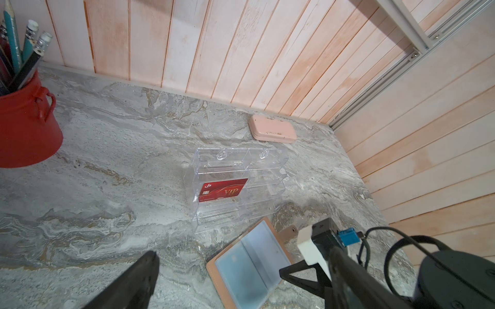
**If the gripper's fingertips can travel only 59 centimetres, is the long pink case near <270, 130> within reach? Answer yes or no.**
yes

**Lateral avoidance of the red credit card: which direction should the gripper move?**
right

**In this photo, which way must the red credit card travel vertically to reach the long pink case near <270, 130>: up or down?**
up

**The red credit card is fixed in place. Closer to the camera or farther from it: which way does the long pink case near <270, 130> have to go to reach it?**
closer

